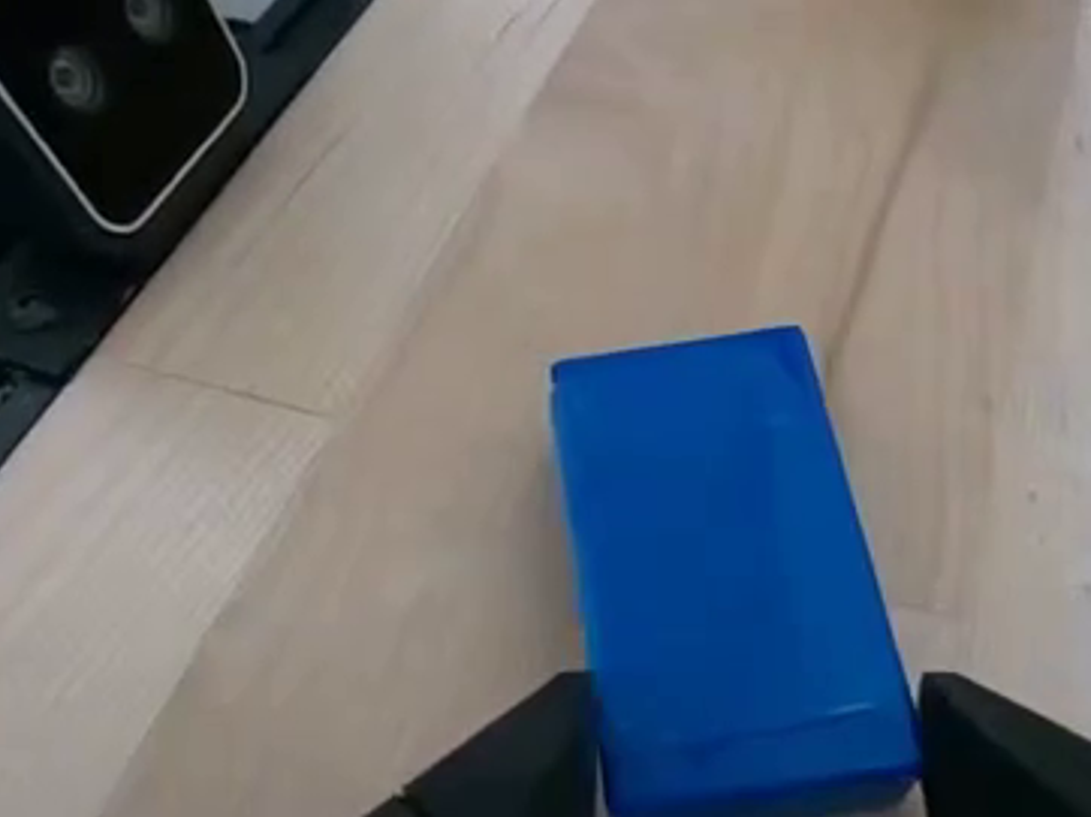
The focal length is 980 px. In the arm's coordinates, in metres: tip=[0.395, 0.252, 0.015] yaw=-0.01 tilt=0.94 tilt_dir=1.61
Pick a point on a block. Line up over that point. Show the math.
Block: pixel (733, 571)
Where the gripper would land: (757, 712)
Error right in the picture ≈ -0.002 m
Error up in the picture ≈ 0.012 m
Picture right, in the arm's axes = (cos(yaw), sin(yaw)) = (cos(-0.01), sin(-0.01)) = (1.000, -0.010)
Picture up, in the arm's axes = (-sin(yaw), cos(yaw)) = (0.010, 1.000)
Move = error right × picture right + error up × picture up = -0.002 × (1.000, -0.010) + 0.012 × (0.010, 1.000) = (-0.002, 0.012) m
Goal = tip + move = (0.395, 0.252) + (-0.002, 0.012) = (0.393, 0.264) m
Length of the move = √((-0.002)² + 0.012²) = 0.012 m
Lined up before the move (within 0.02 m)? 0.012 < 0.02, so yes
